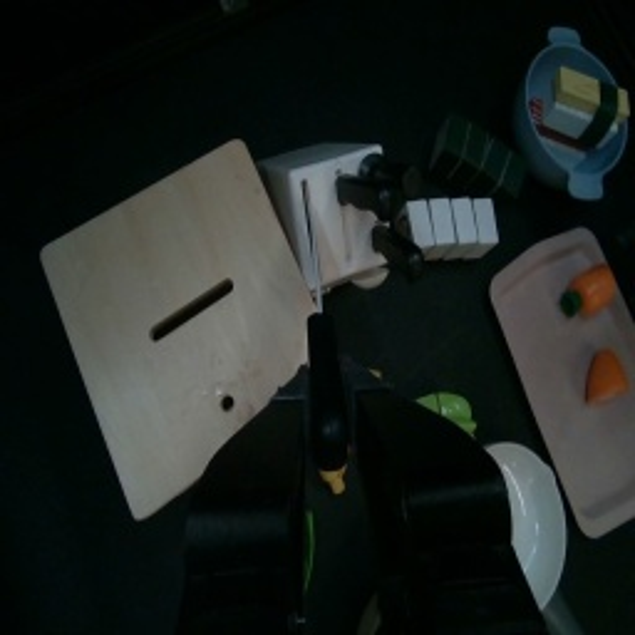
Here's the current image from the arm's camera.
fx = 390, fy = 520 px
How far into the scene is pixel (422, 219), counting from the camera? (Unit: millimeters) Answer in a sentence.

Looking through the camera, pixel (422, 219) is about 373 mm away.

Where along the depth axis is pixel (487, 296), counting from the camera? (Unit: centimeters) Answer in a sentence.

Pixel (487, 296) sits 40.7 cm from the camera.

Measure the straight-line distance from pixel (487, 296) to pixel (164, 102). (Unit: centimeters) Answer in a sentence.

Pixel (164, 102) lies at a distance from pixel (487, 296) of about 36.4 cm.

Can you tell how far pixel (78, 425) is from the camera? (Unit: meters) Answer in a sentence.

The depth of pixel (78, 425) is 0.332 m.

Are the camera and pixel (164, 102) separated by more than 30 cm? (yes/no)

Yes

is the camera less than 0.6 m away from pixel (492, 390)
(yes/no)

Yes

